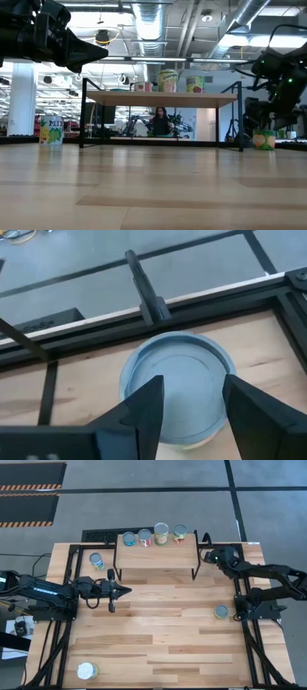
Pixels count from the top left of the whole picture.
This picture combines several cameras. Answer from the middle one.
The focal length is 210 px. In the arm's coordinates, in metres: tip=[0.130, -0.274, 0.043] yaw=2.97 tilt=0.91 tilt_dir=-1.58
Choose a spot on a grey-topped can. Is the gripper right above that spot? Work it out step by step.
Grey-topped can: pixel (175, 383)
Spot straight below the gripper: (196, 385)
Error right in the image: about -0.010 m
Error up in the image: about 0.001 m
Image right, in the arm's axes = (cos(yaw), sin(yaw)) = (cos(2.97), sin(2.97)) = (-0.985, 0.171)
Image up, in the arm's axes = (-sin(yaw), cos(yaw)) = (-0.171, -0.985)
Move = error right * image right + error up * image up = -0.010 * (-0.985, 0.171) + 0.001 * (-0.171, -0.985) = (0.010, -0.003) m
Goal = tip + move = (0.130, -0.274) + (0.010, -0.003) = (0.140, -0.277) m
Length of the move = sqrt(0.010^2 + (-0.003)^2) = 0.010 m
Lined up (within 0.02 m)? 0.010 < 0.02, so yes
